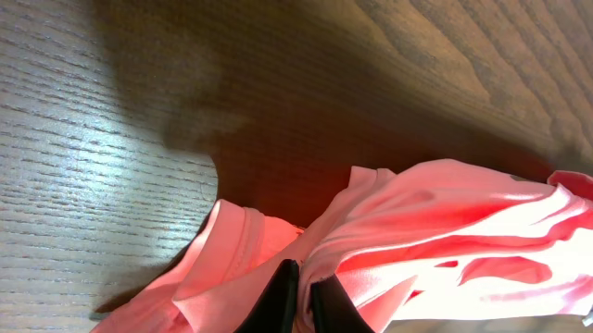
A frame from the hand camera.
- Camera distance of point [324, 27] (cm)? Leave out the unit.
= 12.8
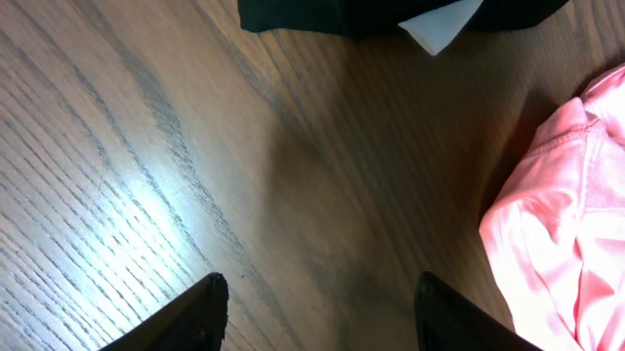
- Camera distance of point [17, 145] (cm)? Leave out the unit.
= 15.0
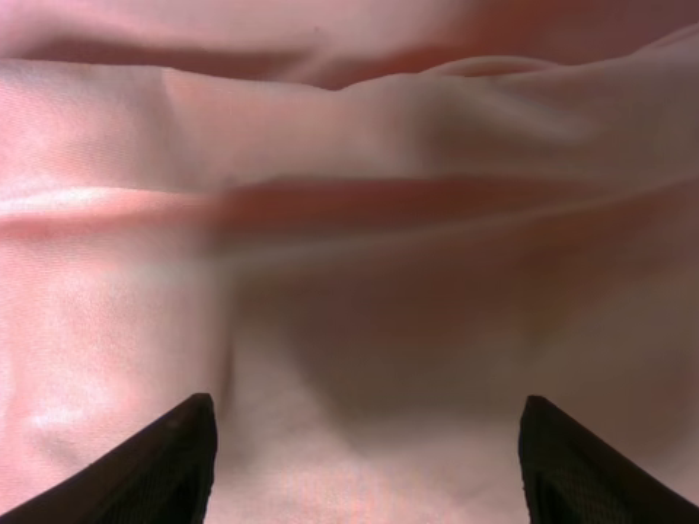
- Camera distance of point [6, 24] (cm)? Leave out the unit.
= 10.2
